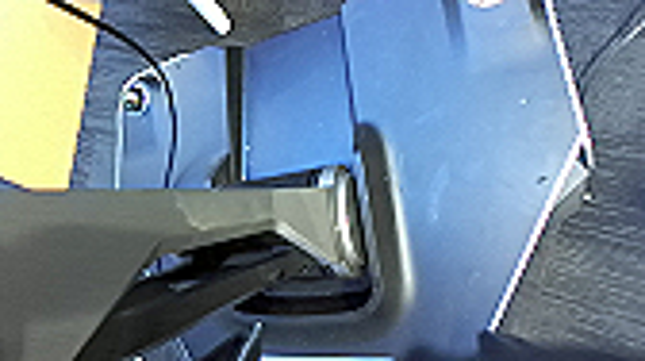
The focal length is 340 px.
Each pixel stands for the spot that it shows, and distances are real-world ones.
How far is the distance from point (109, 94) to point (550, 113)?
108.1 centimetres

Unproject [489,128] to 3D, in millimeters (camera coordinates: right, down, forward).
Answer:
(197, -61, 374)

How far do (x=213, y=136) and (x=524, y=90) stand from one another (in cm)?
41.4

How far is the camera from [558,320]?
24.62 inches

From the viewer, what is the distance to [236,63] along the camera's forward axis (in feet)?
1.793

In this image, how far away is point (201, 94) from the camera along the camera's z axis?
53.4 cm

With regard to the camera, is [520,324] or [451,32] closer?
[451,32]

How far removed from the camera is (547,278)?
62.6cm

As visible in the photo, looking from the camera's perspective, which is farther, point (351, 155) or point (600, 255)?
point (600, 255)

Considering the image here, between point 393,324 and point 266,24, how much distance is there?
73.3 cm

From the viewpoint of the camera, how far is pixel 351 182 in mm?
404

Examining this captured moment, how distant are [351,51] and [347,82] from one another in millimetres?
47

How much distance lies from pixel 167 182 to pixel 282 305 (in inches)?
10.52

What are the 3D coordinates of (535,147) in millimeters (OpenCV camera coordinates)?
(237, -38, 355)

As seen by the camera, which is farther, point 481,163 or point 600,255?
point 600,255

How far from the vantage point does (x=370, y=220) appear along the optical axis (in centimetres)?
39.7

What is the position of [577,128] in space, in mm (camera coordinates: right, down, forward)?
(272, -56, 343)

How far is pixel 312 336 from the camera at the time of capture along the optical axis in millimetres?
418

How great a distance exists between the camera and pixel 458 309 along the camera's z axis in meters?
0.364

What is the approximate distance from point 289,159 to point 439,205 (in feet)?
0.704

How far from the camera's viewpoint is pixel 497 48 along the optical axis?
38.1 centimetres
